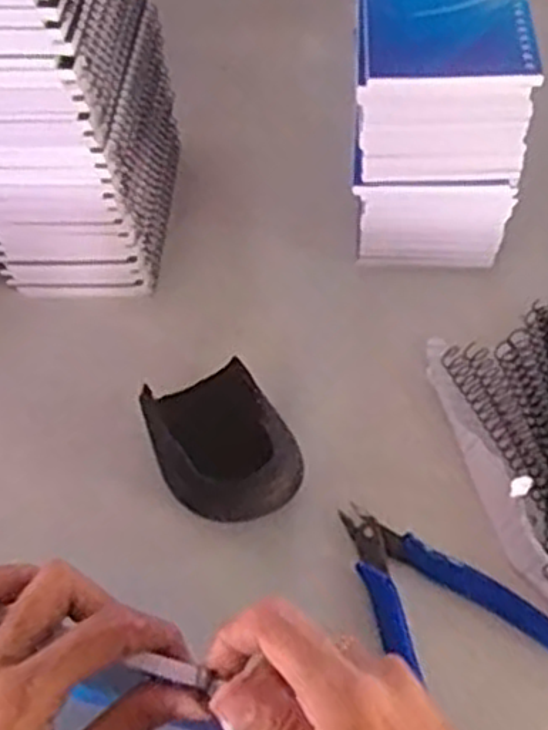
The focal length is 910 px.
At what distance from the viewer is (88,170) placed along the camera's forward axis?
18.36 inches

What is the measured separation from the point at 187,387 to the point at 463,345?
0.504 feet

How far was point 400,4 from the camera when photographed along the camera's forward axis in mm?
424

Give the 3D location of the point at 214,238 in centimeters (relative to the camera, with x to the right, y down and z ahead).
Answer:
(-3.7, -7.9, 56.4)

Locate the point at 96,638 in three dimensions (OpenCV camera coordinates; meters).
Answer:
(-0.066, 0.100, 0.362)

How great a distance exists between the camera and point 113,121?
45.5cm

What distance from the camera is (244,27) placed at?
66.7 cm

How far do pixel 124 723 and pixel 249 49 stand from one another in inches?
18.60

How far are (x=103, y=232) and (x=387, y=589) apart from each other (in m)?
0.24

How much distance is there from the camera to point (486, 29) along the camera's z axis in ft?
1.36

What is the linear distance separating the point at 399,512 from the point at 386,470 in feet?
0.07

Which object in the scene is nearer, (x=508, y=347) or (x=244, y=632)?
(x=244, y=632)

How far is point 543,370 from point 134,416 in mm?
220

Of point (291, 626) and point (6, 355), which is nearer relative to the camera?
point (291, 626)

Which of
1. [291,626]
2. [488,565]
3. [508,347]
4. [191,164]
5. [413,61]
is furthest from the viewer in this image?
[191,164]

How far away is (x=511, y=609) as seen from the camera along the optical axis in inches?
17.30

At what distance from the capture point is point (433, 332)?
20.21 inches

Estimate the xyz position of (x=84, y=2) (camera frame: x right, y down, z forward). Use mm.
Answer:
(-89, -169, 411)

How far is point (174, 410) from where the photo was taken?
1.646 ft

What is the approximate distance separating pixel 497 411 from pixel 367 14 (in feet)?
0.71

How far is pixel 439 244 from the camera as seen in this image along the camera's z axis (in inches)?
20.25

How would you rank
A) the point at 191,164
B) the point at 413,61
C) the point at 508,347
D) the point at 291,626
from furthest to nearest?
the point at 191,164 > the point at 508,347 > the point at 413,61 > the point at 291,626

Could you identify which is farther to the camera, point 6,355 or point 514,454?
point 6,355
